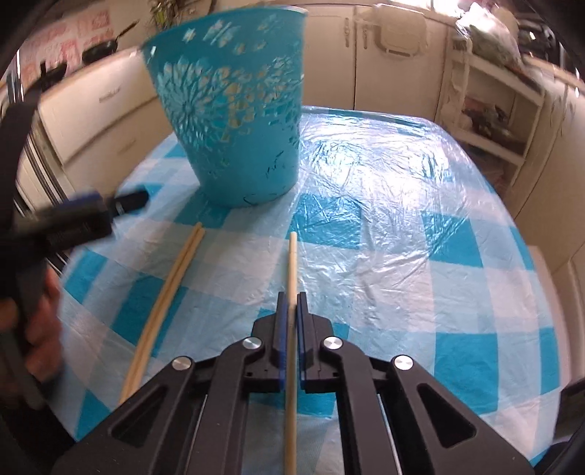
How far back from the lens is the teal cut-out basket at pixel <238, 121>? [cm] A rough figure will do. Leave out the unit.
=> 13
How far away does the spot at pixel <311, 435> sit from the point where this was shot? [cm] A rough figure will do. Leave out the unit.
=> 8
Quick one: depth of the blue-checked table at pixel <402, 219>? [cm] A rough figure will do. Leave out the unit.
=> 17
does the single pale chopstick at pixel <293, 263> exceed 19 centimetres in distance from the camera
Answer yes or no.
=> no
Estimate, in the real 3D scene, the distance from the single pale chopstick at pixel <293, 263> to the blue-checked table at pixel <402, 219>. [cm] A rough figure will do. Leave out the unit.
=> 10
